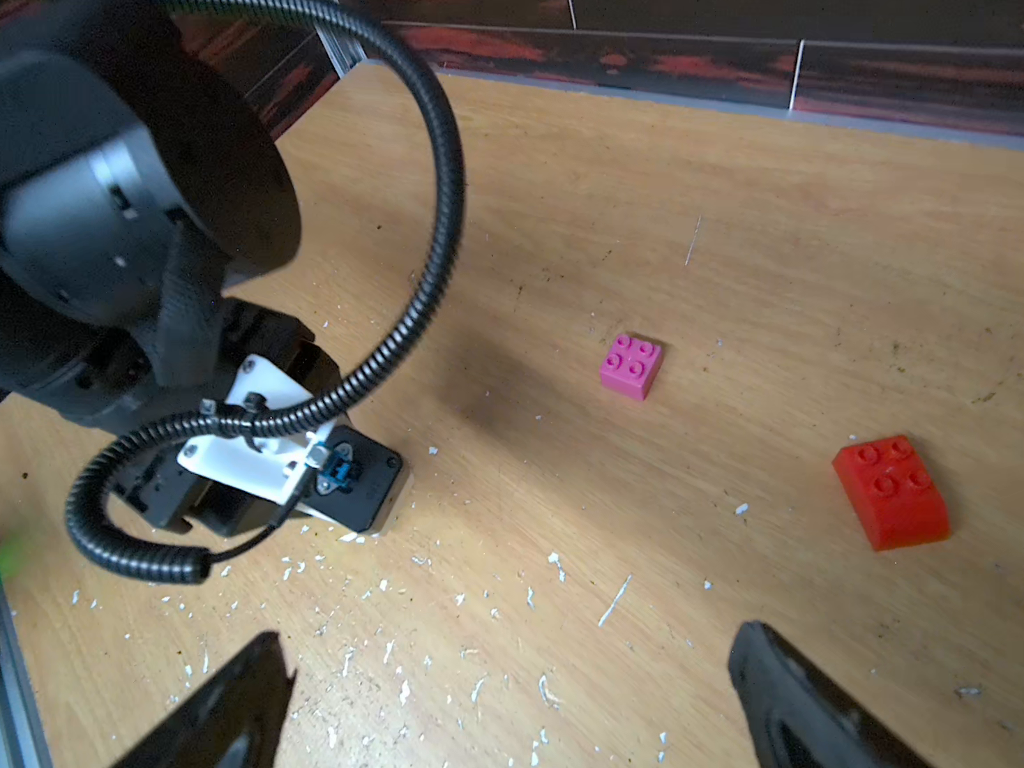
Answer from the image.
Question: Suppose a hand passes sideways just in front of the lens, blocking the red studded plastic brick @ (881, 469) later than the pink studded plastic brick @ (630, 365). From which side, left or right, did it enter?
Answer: left

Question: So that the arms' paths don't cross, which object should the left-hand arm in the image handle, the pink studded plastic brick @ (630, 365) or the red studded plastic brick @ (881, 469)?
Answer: the pink studded plastic brick

